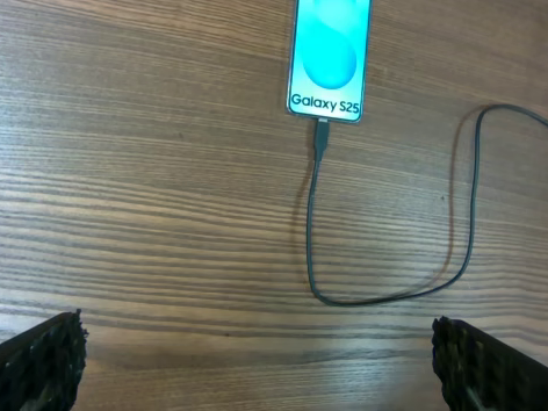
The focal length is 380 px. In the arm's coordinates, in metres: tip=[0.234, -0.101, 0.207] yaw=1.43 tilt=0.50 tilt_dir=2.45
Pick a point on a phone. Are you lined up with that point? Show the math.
Phone: pixel (331, 15)
Where the gripper would land: (189, 235)
Gap right in the picture: about 0.117 m
Gap up in the picture: about 0.190 m
Picture right, in the arm's axes = (cos(yaw), sin(yaw)) = (cos(1.43), sin(1.43)) = (0.140, 0.990)
Picture up, in the arm's axes = (-sin(yaw), cos(yaw)) = (-0.990, 0.140)
Move = gap right * picture right + gap up * picture up = 0.117 * (0.140, 0.990) + 0.190 * (-0.990, 0.140) = (-0.172, 0.142) m
New position = tip + move = (0.234, -0.101) + (-0.172, 0.142) = (0.062, 0.041) m
Length of the move = sqrt((-0.172)^2 + 0.142^2) = 0.223 m
Lined up (within 0.02 m)? 0.223 >= 0.02, so no
